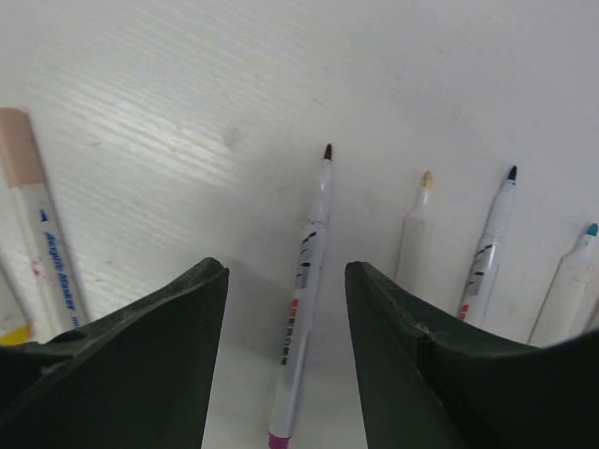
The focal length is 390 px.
Prompt: Give the pixel coordinates of a peach-capped pen. Answer "not visible" if you can't see it.
Response: (35,212)

Prompt: Depth to the point at (388,165), please. Measure in cm. Just the number.
Response: 17.5

